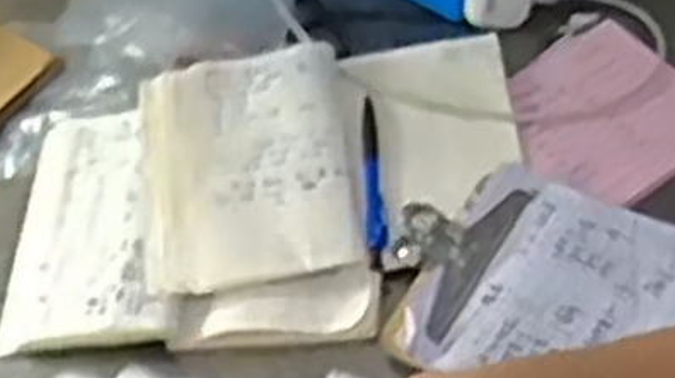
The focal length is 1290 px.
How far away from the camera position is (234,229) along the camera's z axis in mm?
785

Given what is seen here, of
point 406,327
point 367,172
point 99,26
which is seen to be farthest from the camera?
point 99,26

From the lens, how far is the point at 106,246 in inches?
31.57

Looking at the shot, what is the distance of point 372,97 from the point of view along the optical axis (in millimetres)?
847

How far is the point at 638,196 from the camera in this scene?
2.541ft

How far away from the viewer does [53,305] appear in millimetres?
787

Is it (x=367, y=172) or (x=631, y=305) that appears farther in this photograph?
(x=367, y=172)

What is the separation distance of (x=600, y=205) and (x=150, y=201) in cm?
27.5

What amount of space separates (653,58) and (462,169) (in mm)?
147

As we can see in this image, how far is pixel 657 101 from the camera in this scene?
81.6cm

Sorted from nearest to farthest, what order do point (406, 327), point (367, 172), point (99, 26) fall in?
1. point (406, 327)
2. point (367, 172)
3. point (99, 26)

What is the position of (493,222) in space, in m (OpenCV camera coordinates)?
(0.093, 0.020, 0.771)

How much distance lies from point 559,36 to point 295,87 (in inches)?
7.58

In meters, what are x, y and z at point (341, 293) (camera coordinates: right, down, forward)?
(0.002, 0.061, 0.760)

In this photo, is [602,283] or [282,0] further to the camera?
[282,0]

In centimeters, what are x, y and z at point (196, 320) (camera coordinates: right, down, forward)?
(-8.2, 7.7, 76.4)

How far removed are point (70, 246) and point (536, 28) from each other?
0.35m

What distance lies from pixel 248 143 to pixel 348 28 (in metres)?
0.14

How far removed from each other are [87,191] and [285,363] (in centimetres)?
18.0

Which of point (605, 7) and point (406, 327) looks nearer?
point (406, 327)

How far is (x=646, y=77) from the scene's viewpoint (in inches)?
32.43

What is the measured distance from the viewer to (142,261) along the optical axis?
2.577 ft

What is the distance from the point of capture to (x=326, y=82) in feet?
2.78
